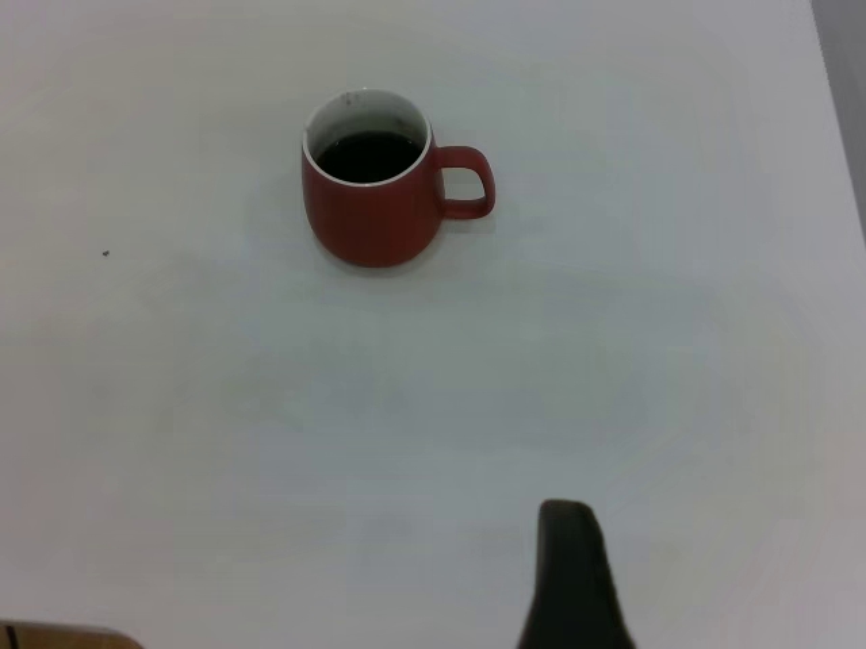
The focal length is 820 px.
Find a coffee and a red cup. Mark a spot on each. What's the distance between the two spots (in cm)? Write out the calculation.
Coffee: pixel (374, 156), depth ~ 55.1 cm
Red cup: pixel (374, 223), depth ~ 51.9 cm
Offset across the image ~ 4.9 cm
Depth offset = 55.1 - 51.9 = 3.2 cm
Distance = sqrt(offset across the image**2 + depth offset**2) = sqrt(4.9**2 + 3.2**2) = 5.9 cm
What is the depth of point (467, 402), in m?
0.520
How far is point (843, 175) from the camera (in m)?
0.609
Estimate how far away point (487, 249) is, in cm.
57.6
